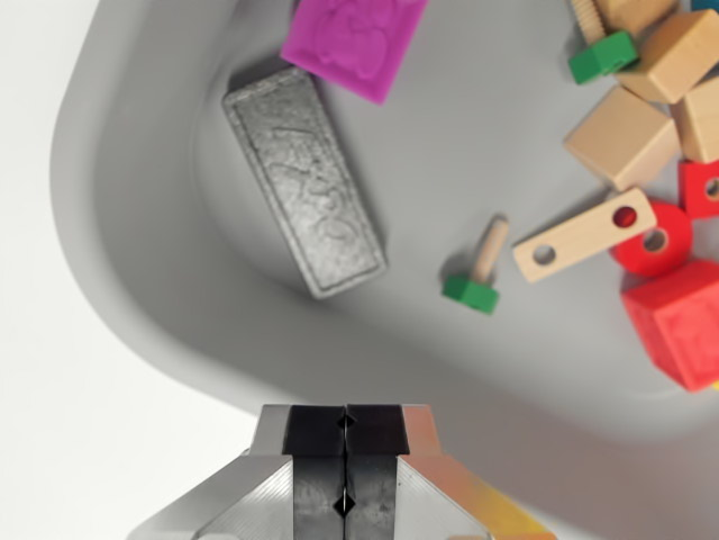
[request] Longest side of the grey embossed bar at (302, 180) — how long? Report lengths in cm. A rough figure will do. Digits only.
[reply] 13
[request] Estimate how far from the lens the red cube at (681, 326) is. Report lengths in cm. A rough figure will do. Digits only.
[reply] 34
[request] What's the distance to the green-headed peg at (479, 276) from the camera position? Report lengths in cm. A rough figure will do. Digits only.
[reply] 35
